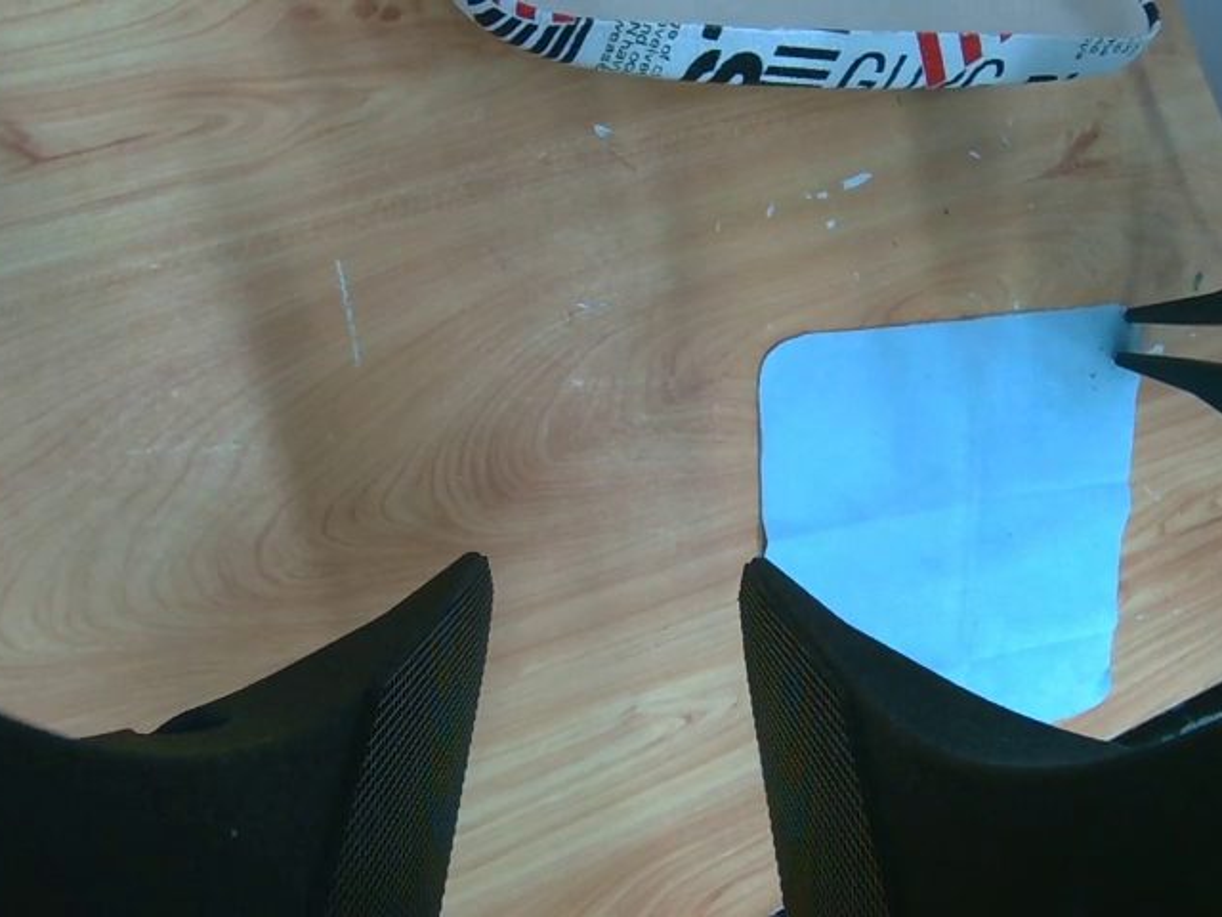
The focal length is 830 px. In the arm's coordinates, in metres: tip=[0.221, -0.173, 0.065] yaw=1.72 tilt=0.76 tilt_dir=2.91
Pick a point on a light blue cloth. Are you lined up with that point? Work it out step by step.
Light blue cloth: at (951, 425)
Where the gripper would land if it went straight down: (533, 500)
Gap right in the picture ≈ 0.124 m
Gap up in the picture ≈ 0.016 m
Picture right, in the arm's axes = (cos(yaw), sin(yaw)) = (cos(1.72), sin(1.72)) = (-0.149, 0.989)
Picture up, in the arm's axes = (-sin(yaw), cos(yaw)) = (-0.989, -0.149)
Move = gap right × picture right + gap up × picture up = 0.124 × (-0.149, 0.989) + 0.016 × (-0.989, -0.149) = (-0.034, 0.120) m
Goal = tip + move = (0.221, -0.173) + (-0.034, 0.120) = (0.187, -0.053) m
Distance to move = √((-0.034)² + 0.120²) = 0.125 m
Lined up (within 0.02 m)? 0.125 ≥ 0.02, so no
